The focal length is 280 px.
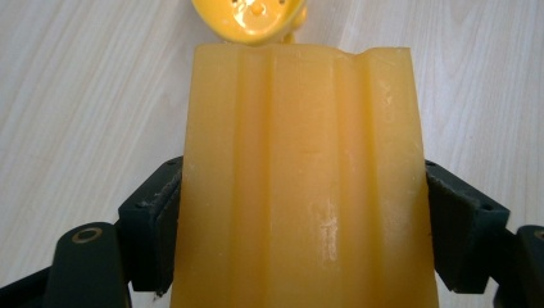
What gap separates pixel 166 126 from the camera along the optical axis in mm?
195

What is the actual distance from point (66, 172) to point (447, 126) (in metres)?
0.263

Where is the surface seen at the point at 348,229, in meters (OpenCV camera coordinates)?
(0.020, 0.020, 0.074)

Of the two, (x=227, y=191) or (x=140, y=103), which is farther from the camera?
(x=140, y=103)

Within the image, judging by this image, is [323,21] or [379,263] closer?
[379,263]

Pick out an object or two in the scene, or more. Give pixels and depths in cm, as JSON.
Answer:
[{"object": "block", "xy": [302, 173], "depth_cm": 7.6}]

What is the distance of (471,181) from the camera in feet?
0.578

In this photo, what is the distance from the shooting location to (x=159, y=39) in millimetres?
211

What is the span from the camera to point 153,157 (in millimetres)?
191

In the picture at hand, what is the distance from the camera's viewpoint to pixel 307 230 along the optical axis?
7.3cm

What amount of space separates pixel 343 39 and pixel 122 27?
17.0 centimetres

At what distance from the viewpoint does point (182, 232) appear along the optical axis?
7.5 cm

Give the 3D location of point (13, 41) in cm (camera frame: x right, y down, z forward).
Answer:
(-20.5, -8.9, 22.0)

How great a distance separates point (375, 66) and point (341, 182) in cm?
3.7

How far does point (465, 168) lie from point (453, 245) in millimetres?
134

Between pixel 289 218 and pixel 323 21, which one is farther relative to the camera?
pixel 323 21

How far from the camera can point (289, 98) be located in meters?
0.081

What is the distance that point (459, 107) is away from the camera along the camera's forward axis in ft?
0.613
